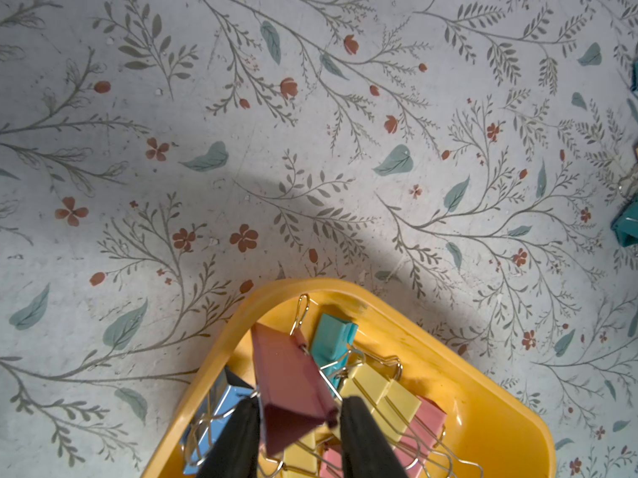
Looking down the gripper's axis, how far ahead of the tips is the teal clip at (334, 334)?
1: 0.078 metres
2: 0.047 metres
1
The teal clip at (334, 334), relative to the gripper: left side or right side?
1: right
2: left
1
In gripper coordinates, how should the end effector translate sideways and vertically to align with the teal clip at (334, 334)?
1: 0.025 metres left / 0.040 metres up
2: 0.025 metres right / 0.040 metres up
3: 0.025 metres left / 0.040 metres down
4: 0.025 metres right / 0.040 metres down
4
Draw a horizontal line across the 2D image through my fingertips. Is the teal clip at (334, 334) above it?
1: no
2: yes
2
